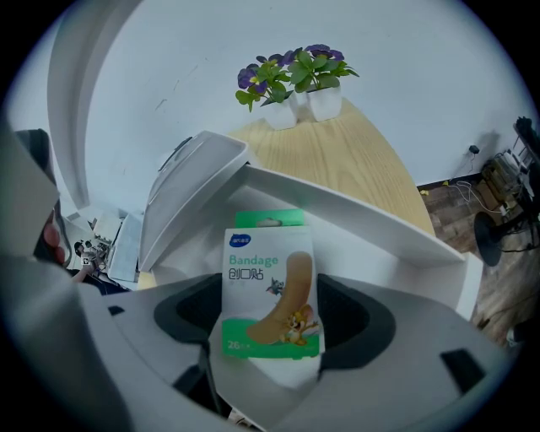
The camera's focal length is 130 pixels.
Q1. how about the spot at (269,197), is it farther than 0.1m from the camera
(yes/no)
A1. yes

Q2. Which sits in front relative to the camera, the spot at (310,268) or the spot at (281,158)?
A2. spot at (310,268)

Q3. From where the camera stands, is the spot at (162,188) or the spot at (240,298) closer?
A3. spot at (240,298)

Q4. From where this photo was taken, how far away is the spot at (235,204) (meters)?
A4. 0.169

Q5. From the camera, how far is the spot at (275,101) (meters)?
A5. 0.190

